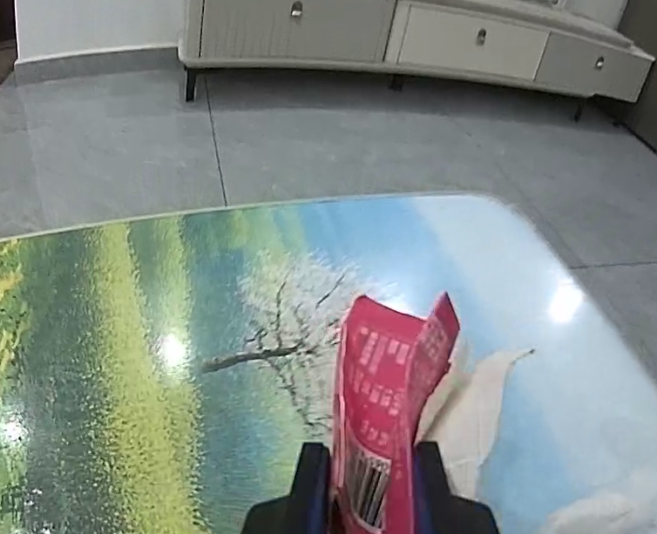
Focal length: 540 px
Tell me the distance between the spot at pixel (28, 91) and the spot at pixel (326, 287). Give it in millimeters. 1747 millimeters.
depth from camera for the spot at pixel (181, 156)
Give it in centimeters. 131.1 centimeters.
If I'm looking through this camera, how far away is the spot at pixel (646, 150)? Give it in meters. 1.969 meters.
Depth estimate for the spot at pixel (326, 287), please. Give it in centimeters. 31.1 centimeters.
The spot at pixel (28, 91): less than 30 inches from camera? Nope.
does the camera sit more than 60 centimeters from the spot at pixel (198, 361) Nope.
